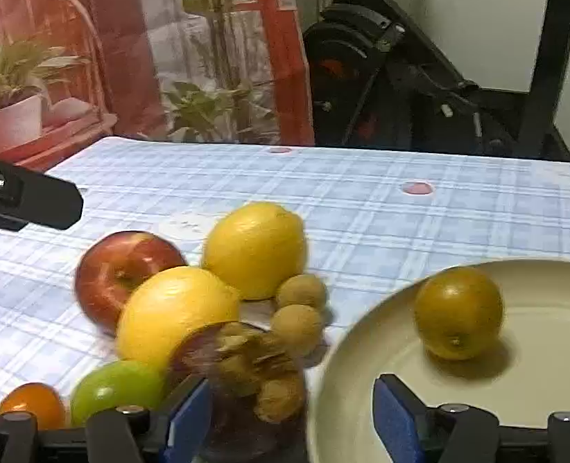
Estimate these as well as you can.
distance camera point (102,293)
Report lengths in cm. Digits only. 27
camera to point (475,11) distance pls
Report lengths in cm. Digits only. 121
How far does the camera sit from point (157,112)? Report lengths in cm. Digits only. 107
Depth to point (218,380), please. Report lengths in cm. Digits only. 18
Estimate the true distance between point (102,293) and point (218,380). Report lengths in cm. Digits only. 12
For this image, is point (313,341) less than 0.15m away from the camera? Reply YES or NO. NO
